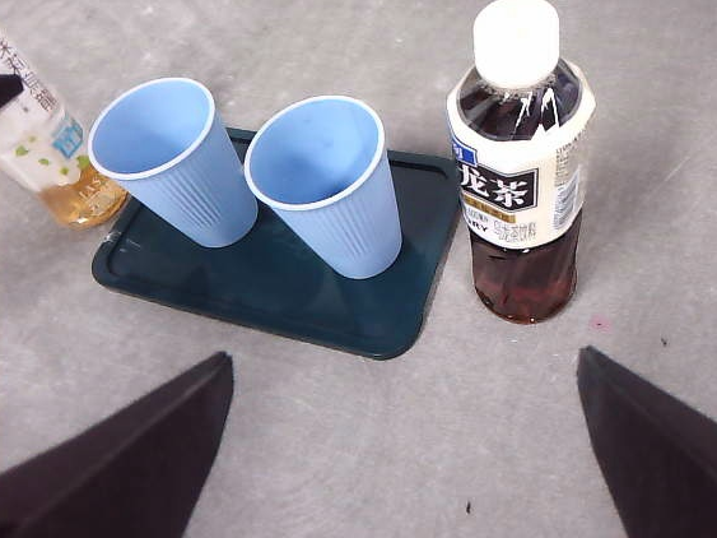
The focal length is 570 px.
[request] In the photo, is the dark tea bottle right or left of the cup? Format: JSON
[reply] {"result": "right"}
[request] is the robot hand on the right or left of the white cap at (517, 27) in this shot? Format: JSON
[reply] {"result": "left"}
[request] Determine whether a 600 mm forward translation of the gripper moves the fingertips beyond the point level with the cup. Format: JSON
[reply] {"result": true}
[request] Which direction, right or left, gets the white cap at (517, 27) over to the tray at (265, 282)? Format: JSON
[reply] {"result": "left"}
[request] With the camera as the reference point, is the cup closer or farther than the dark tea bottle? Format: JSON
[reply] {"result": "farther"}
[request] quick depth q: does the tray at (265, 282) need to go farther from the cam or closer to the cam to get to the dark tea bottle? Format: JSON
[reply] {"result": "closer"}
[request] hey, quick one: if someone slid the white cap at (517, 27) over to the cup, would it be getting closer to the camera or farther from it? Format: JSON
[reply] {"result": "farther"}
